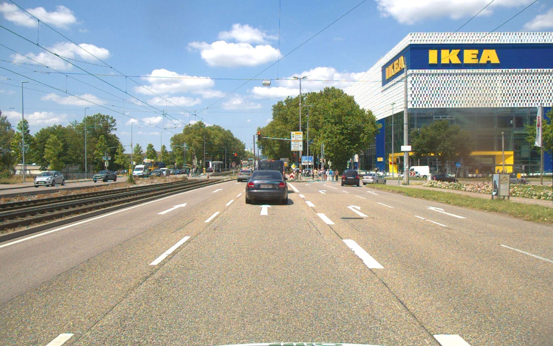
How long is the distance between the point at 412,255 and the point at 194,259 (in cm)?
383

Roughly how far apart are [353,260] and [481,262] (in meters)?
2.15

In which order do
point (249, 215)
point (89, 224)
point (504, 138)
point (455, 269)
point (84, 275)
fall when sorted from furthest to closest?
point (504, 138) > point (249, 215) > point (89, 224) > point (455, 269) > point (84, 275)

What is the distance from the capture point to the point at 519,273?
699cm

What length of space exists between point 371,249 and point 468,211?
410 inches

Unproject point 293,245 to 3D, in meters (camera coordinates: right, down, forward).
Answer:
(0.26, 1.44, 9.35)

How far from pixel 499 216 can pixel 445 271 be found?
9.93 metres

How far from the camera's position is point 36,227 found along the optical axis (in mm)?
12706

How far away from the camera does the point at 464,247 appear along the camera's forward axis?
9389 mm

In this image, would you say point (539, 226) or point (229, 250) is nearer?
point (229, 250)

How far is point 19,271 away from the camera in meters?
6.89

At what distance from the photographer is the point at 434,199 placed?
24.3m

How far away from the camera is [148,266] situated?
720 centimetres

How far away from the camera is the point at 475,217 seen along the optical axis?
15.5 meters

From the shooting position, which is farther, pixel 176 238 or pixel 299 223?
pixel 299 223

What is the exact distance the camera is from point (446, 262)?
780cm

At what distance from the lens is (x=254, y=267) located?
7.18 m

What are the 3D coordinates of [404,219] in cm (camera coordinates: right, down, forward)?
(382, 147, 1440)

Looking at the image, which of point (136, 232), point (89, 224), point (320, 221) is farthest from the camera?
point (320, 221)

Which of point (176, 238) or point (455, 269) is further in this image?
point (176, 238)

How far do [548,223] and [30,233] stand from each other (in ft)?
46.2

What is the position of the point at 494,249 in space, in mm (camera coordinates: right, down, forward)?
(4222, 1492, 9207)

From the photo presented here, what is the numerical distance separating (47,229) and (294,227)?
6076 millimetres
